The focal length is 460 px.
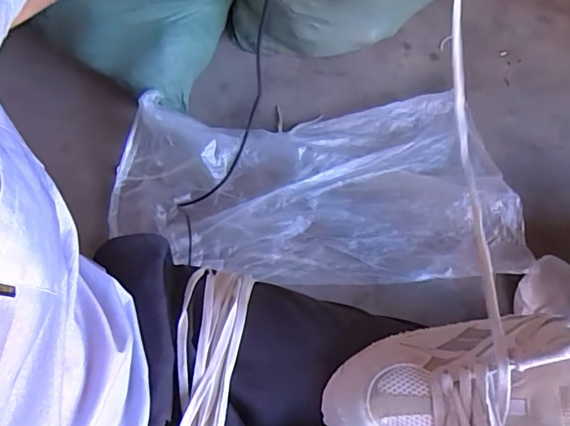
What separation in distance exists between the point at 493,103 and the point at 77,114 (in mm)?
977

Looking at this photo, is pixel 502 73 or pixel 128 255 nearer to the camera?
pixel 128 255

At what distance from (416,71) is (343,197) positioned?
41.5 centimetres

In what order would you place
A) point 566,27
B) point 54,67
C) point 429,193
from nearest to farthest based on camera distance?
point 429,193
point 54,67
point 566,27

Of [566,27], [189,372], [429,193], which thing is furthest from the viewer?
[566,27]

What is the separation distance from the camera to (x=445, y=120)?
3.490 ft

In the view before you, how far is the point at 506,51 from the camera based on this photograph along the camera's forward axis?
1.15 metres

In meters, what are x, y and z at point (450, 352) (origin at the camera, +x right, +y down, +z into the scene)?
(0.131, 0.110, 0.367)

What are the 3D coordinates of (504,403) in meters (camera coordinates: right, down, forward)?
(0.156, 0.136, 0.330)

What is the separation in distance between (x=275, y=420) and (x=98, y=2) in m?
1.01

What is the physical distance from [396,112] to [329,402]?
0.83 metres

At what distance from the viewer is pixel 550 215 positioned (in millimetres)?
986

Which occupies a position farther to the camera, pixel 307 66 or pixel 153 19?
pixel 307 66

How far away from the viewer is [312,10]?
100.7 cm

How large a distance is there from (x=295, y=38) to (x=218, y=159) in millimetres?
361

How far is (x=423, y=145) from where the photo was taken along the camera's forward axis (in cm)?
102.2

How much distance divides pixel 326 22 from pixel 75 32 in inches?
22.58

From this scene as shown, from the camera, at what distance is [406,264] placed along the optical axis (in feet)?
3.04

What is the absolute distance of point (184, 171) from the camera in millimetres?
1033

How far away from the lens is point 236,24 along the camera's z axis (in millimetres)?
1162

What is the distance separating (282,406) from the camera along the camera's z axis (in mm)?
397

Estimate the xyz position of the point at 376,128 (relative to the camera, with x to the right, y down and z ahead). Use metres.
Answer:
(0.212, -0.197, 1.073)

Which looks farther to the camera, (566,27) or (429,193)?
(566,27)
